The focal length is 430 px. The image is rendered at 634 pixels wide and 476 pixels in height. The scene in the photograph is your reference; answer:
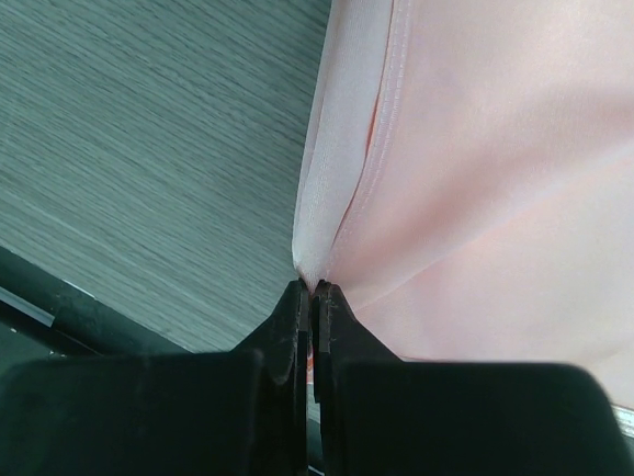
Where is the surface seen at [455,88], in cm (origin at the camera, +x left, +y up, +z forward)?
(-5.1, 5.5, 15.6)

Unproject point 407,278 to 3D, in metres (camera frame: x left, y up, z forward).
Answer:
(-0.039, -0.017, 0.182)

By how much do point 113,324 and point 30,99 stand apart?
0.113 meters

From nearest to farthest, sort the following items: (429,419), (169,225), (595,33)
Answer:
(429,419) < (595,33) < (169,225)

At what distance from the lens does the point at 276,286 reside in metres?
0.203

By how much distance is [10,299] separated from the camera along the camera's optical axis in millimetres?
227

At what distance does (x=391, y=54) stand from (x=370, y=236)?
6.8 cm

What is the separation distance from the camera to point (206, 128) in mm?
182

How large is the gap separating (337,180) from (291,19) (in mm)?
65

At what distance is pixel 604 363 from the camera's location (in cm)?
18.9

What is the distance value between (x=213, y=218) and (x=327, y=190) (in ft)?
0.210

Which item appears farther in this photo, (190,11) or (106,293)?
(106,293)

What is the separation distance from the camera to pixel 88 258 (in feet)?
0.685

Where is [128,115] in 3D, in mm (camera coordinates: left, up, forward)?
(80, 52, 184)

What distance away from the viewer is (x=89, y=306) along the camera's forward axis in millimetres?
223

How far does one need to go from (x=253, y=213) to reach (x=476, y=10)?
0.382 feet

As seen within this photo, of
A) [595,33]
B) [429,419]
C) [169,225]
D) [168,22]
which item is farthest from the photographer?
[169,225]

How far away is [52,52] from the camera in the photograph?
0.179 meters

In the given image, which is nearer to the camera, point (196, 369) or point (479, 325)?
point (196, 369)

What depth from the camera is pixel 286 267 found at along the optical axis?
0.199 m

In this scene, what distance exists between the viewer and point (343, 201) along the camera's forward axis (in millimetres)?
161

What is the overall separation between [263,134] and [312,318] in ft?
0.317

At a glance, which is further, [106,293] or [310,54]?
[106,293]
